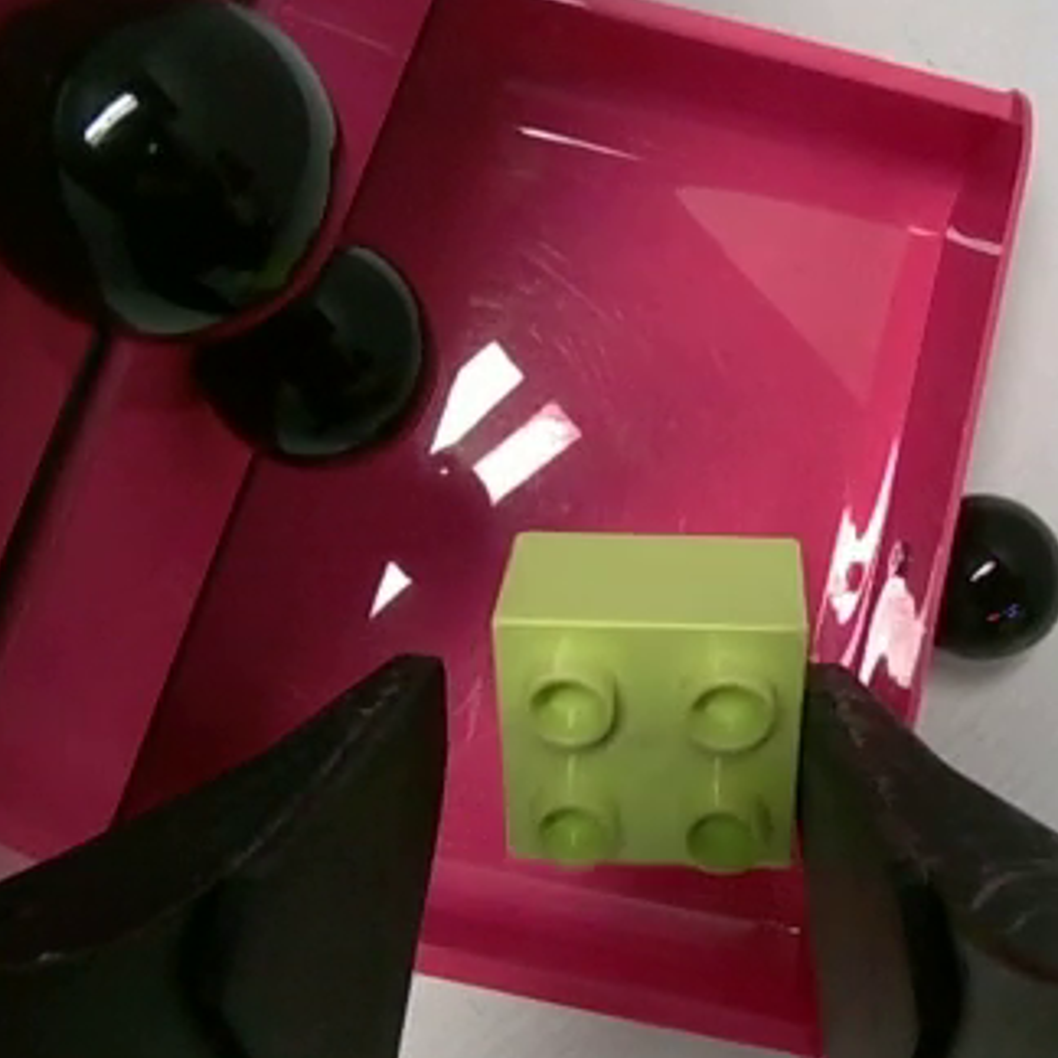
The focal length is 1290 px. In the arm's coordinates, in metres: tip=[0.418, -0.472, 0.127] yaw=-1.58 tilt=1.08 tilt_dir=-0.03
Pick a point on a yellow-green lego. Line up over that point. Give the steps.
Yellow-green lego: at (648, 697)
Going straight down, the gripper lands at: (615, 688)
Error right in the picture ≈ 0.004 m
Error up in the picture ≈ -0.002 m
Picture right, in the arm's axes = (cos(yaw), sin(yaw)) = (cos(-1.58), sin(-1.58)) = (-0.009, -1.000)
Picture up, in the arm's axes = (-sin(yaw), cos(yaw)) = (1.000, -0.009)
Move = error right × picture right + error up × picture up = 0.004 × (-0.009, -1.000) + (-0.002) × (1.000, -0.009) = (-0.002, -0.004) m
New position = tip + move = (0.418, -0.472) + (-0.002, -0.004) = (0.416, -0.476) m
Length of the move = √((-0.002)² + (-0.004)²) = 0.004 m
Already lined up (within 0.02 m)? 0.004 < 0.02, so yes
